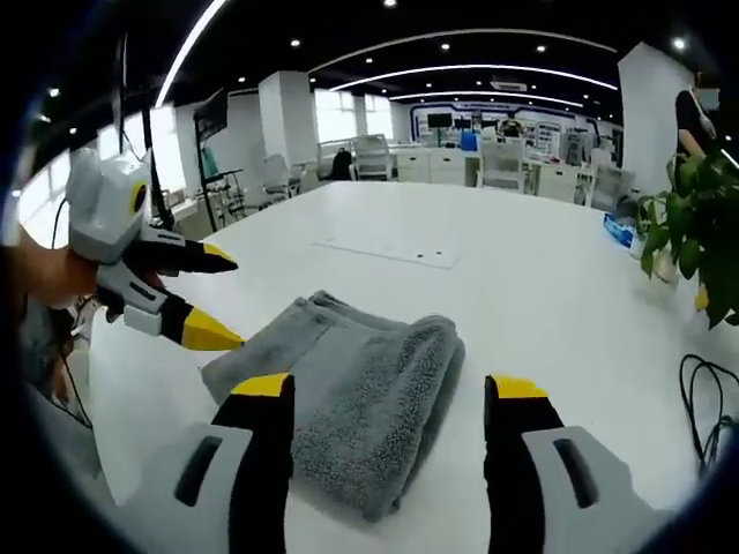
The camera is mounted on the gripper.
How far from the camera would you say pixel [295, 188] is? Approx. 3.610 meters.
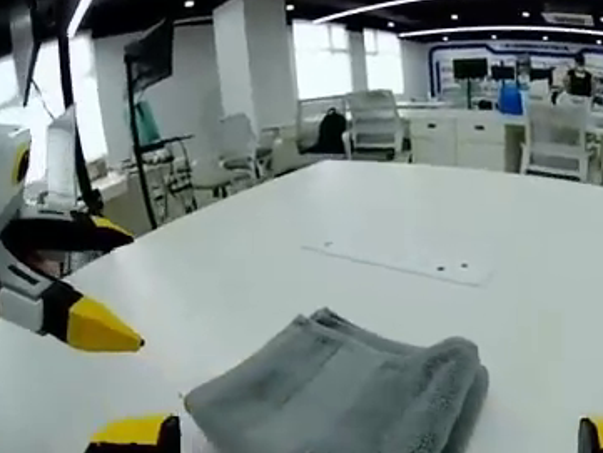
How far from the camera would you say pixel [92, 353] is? Approx. 0.400 meters.
